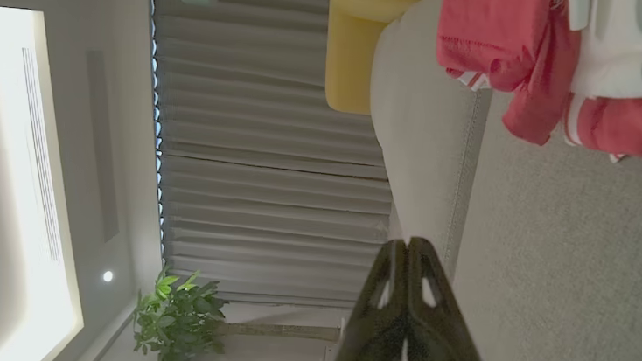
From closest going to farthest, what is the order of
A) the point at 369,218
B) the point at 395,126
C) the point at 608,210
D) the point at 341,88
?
the point at 608,210
the point at 395,126
the point at 341,88
the point at 369,218

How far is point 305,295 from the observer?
428.1 centimetres

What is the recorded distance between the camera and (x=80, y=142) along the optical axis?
349.0 cm

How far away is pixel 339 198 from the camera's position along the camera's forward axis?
3975mm

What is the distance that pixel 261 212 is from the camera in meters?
4.086

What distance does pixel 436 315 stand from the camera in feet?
0.240

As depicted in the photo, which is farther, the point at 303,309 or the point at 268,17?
the point at 303,309

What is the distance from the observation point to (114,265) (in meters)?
4.056

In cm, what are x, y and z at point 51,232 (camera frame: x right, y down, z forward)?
(-183.9, 37.4, 329.9)

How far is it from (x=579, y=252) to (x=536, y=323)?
53 mm

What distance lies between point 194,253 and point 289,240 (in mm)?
886

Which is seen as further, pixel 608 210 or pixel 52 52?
pixel 52 52

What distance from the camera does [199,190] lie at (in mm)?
4081

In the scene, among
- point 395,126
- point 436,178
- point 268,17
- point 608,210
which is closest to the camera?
point 608,210

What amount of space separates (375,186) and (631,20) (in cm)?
379.6

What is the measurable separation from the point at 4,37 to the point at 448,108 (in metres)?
3.011

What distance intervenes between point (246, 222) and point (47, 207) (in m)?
1.462

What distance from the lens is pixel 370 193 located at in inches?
154.67

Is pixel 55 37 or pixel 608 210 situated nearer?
pixel 608 210

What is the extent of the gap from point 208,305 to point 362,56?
2.154 meters

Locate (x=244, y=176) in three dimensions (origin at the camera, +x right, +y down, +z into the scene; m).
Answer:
(-0.655, -0.030, 3.998)

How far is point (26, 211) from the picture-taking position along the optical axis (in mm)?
3131

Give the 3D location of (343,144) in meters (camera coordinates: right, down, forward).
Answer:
(0.201, -0.311, 3.835)
